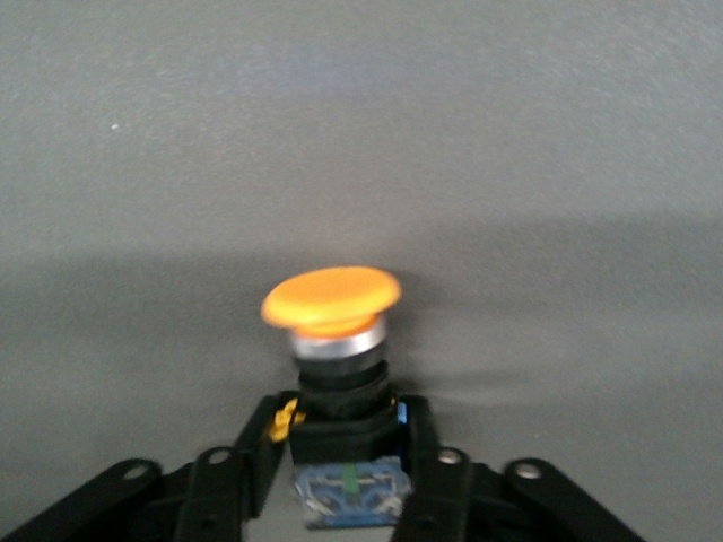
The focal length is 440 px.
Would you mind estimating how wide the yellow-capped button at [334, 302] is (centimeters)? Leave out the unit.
3.9

